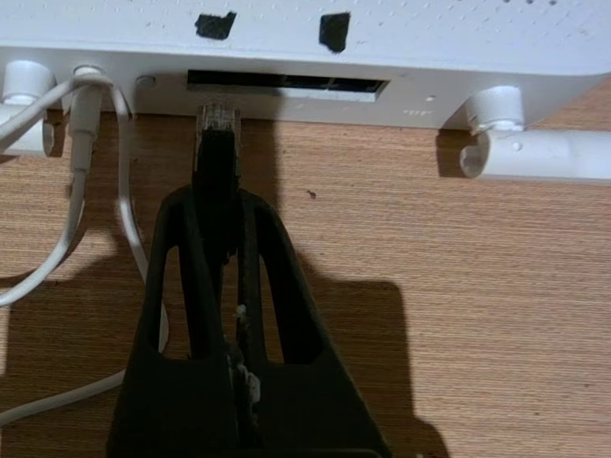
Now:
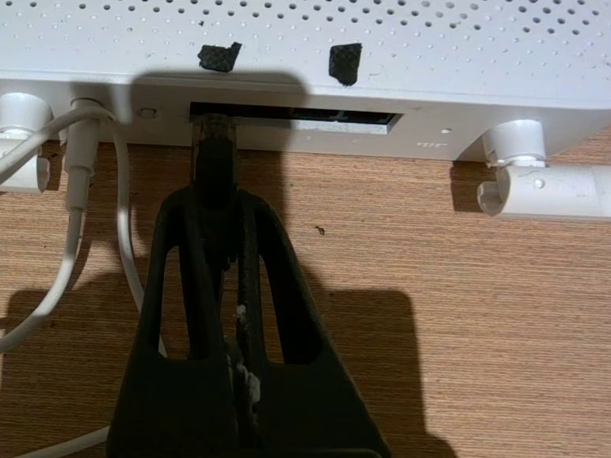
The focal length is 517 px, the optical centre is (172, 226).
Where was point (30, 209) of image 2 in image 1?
[35, 175]
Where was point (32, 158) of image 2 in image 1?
[38, 122]
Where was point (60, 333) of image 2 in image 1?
[64, 292]
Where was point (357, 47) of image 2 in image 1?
[346, 16]
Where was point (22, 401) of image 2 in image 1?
[28, 354]
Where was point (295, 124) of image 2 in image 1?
[288, 92]
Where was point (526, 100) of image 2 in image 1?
[506, 66]
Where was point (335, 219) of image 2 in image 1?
[326, 184]
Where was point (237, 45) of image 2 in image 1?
[232, 14]
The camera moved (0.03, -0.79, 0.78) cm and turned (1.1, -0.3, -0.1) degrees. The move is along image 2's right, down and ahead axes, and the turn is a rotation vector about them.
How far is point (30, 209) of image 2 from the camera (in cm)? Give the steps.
Match in image 1: (35, 175)
Lens distortion: small
Corrected for the turn = (35, 175) rotated by (-1.1, 0.3, 0.1) degrees = (38, 185)
Shift in y = 185 − 209 = -24 px
Pixels from centre = 185 − 226 = -41 px
Depth = (focal length × move down − pixels from centre × move ahead) / shift = (517 × (-0.79) − (-41) × 0.78) / (-24) = (-408.43 − (-31.98)) / (-24) = -376.45 / (-24) = 15.7 cm
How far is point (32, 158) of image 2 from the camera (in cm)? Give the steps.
Match in image 1: (38, 122)
Lens distortion: small
Corrected for the turn = (38, 122) rotated by (-1.1, 0.3, 0.1) degrees = (42, 132)
Shift in y = 132 − 158 = -26 px
Pixels from centre = 132 − 226 = -94 px
Depth = (focal length × move down − pixels from centre × move ahead) / shift = (517 × (-0.79) − (-94) × 0.78) / (-26) = (-408.43 − (-73.32)) / (-26) = -335.11 / (-26) = 12.9 cm
